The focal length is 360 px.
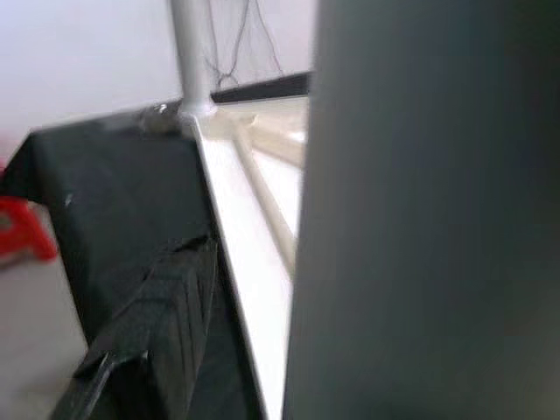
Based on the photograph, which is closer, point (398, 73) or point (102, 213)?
point (398, 73)

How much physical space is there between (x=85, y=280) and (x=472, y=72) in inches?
12.27

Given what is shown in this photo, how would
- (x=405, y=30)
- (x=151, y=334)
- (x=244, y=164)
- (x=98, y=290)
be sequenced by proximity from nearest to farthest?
(x=151, y=334), (x=405, y=30), (x=98, y=290), (x=244, y=164)

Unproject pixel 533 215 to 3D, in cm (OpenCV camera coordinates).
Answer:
(4.8, 0.1, 6.7)

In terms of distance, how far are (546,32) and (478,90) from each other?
0.048 feet

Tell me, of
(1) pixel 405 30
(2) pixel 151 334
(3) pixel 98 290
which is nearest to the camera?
(2) pixel 151 334

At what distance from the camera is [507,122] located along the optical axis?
2.20 inches

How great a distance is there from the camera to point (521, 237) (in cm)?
7.8

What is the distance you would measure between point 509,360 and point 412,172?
4.4 centimetres

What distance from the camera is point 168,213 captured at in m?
0.351

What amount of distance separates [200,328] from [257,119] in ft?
1.373

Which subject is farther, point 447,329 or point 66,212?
point 66,212

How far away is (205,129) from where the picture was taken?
0.452m

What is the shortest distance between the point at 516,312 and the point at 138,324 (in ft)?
0.266

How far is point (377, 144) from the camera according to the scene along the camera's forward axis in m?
0.094

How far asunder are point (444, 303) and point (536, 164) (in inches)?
1.19

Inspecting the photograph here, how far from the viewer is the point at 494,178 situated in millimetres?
56

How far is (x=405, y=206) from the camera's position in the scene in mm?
81

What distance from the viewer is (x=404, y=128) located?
3.51 inches

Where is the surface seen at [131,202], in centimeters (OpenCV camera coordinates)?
(-16.0, -0.6, 37.5)

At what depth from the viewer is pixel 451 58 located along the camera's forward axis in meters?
0.082

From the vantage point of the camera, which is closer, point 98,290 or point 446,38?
point 446,38

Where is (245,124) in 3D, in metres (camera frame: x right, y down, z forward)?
(-0.047, -0.108, 0.458)
